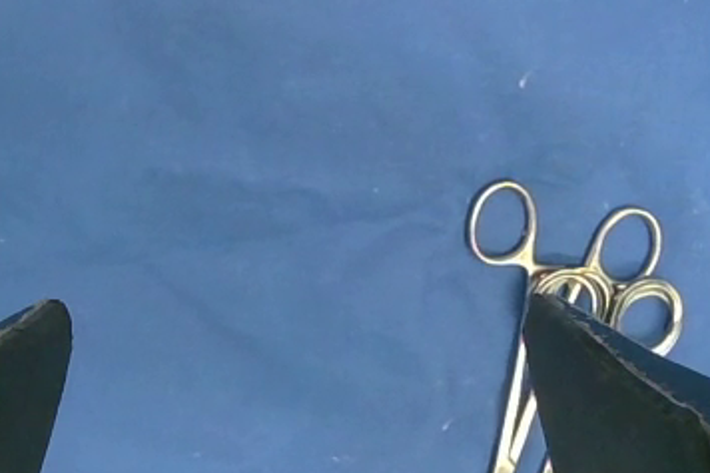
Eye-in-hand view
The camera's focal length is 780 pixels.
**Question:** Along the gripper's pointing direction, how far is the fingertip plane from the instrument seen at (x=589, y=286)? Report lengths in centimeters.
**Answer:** 6.8 centimeters.

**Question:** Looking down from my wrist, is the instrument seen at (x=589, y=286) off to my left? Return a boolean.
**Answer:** False

